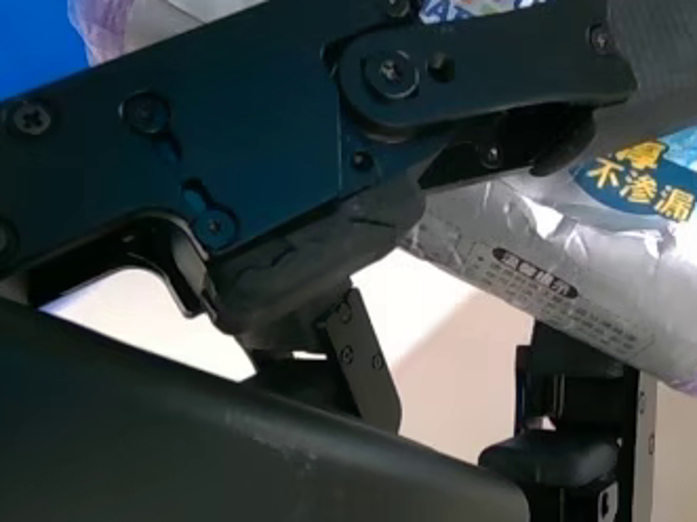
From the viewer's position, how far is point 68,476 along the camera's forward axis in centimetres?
6.0

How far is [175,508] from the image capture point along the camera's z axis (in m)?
0.07

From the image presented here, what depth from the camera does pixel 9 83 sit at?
31.5 centimetres

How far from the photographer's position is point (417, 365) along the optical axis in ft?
2.27
